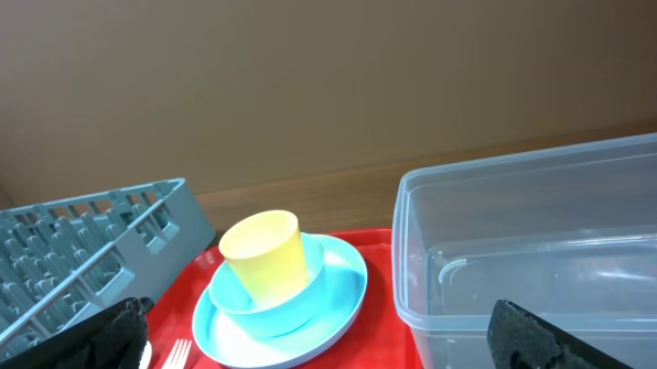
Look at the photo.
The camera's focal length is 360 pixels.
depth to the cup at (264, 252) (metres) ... 0.30
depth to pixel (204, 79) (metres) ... 0.61
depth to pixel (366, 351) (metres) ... 0.30
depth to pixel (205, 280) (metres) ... 0.45
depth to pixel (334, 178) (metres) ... 0.63
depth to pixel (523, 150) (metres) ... 0.55
